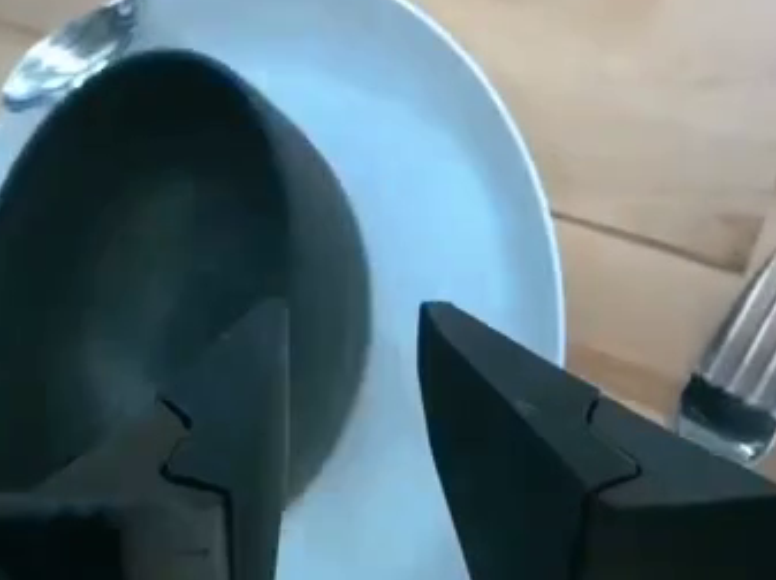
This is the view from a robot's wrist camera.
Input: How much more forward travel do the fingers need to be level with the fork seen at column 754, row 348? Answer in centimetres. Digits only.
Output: 7.9
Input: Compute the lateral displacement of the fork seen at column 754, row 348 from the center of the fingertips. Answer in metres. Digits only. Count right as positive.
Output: 0.112
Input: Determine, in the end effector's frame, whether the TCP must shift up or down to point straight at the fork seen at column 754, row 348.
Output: down
